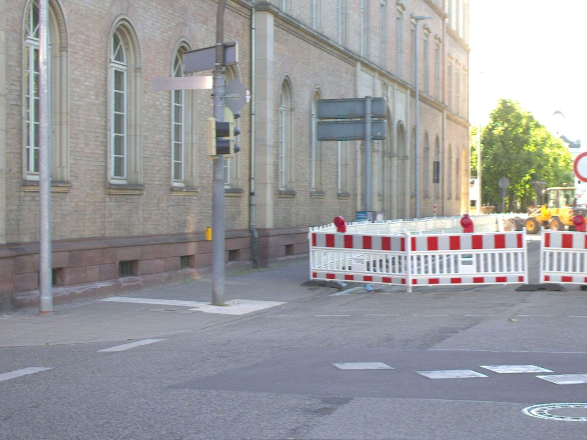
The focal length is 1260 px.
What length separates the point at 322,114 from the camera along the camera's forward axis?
3289 centimetres

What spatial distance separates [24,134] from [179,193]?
6199mm

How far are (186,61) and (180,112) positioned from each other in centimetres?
128

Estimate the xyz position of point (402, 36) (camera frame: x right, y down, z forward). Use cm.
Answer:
(386, -647, 4441)

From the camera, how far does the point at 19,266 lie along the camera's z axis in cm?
1698

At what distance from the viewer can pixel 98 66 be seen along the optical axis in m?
19.9

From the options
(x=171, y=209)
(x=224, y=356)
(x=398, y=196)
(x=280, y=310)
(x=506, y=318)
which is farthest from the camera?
(x=398, y=196)

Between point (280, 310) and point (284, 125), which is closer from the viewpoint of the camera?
point (280, 310)

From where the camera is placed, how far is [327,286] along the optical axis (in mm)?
23397

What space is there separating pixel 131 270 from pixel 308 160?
11.1 m

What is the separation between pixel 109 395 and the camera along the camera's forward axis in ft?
32.0

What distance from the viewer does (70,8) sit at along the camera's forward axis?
61.8 ft

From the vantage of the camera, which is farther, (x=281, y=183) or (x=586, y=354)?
(x=281, y=183)

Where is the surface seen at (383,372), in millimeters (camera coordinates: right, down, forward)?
(811, 1358, 11274)

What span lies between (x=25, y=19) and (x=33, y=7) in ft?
1.08

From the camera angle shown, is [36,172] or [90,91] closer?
[36,172]

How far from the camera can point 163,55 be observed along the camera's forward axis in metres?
22.5

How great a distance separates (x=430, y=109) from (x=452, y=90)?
874 centimetres

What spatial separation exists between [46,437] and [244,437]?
4.15ft

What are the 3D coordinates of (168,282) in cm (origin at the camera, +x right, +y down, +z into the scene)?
(-224, 112, 2253)

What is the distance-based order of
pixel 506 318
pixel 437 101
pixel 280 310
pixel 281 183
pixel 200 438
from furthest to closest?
pixel 437 101, pixel 281 183, pixel 280 310, pixel 506 318, pixel 200 438

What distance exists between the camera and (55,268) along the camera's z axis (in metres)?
16.8

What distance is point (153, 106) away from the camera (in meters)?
22.1
